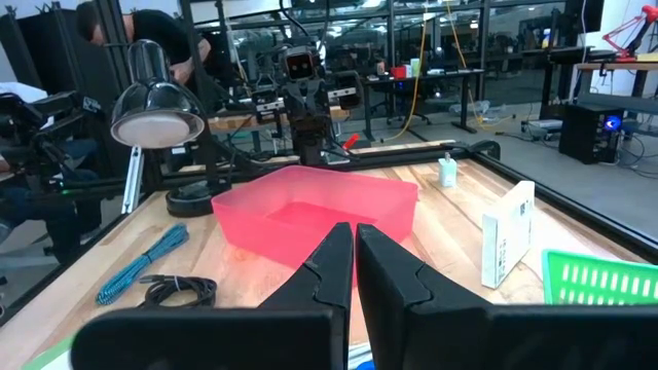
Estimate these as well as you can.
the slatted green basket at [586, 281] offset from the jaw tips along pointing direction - 15.0 centimeters
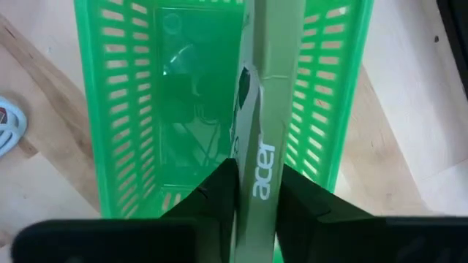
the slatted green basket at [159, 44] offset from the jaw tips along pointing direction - 5.9 centimeters
